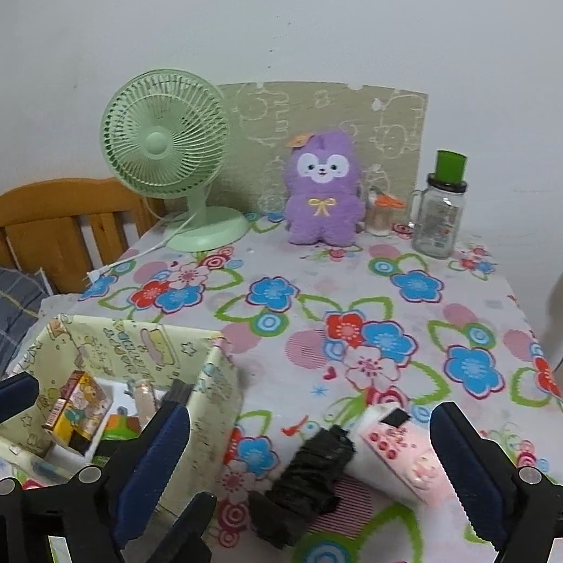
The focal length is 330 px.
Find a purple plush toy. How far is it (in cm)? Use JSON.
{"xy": [325, 207], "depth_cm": 54.7}
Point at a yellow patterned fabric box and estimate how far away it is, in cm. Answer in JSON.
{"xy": [117, 351], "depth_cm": 28.5}
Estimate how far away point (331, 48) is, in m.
0.47
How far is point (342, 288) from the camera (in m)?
0.48
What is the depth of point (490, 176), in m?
0.58
